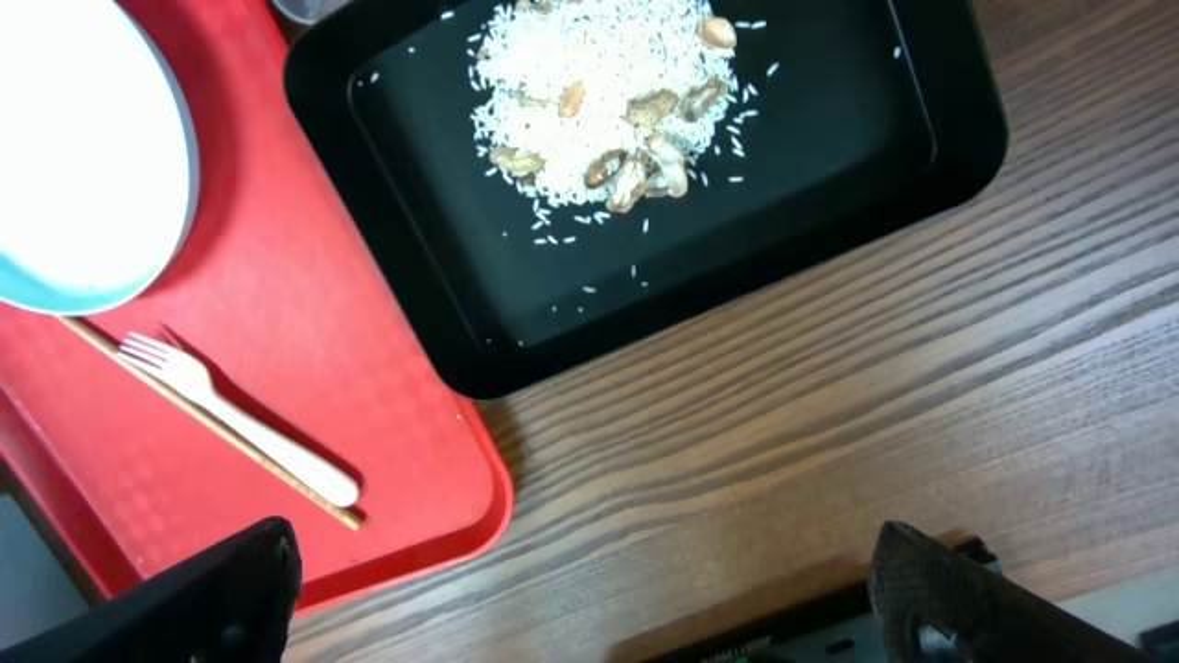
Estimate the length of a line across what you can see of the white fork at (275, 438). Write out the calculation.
Physical span ≈ 16.5 cm
Edge pixels: (127, 337), (357, 495)
Apparent span = √((357 - 127)² + (495 - 337)²) = 279 px
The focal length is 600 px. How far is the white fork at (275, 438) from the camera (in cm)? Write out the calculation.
Depth = focal length · physical span / apparent span = 600 · 16.5 / 279 = 35.5 cm
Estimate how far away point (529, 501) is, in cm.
35.6
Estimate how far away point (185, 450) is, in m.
0.371
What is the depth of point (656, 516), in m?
0.349
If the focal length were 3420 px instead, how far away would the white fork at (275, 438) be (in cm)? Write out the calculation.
Depth = focal length · physical span / apparent span = 3420 · 16.5 / 279 = 202.3 cm
